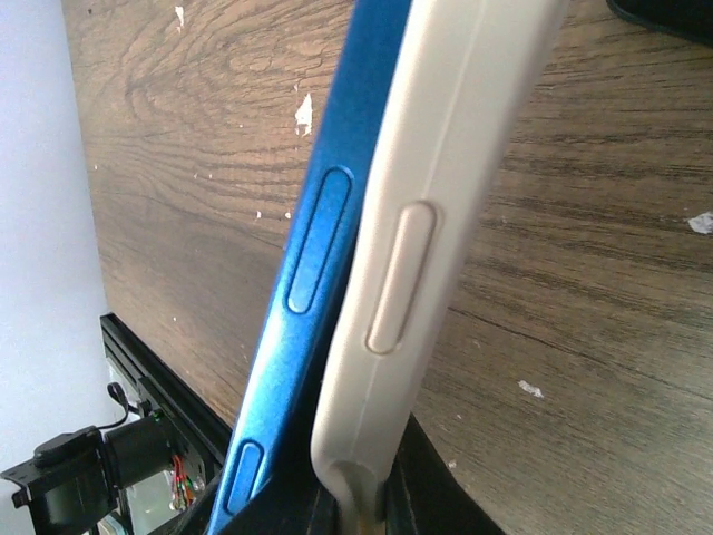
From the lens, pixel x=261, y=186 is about 27.1 cm away.
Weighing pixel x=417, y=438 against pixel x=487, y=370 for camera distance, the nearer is pixel x=417, y=438.
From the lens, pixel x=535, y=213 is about 14.7 cm away.
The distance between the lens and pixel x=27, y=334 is 63.7 cm.
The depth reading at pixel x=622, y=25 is 11.9 cm.
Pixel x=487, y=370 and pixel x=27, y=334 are 71.3 cm apart.
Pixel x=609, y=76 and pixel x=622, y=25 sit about 1.3 cm from each other.
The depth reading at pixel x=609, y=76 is 12.3 cm.
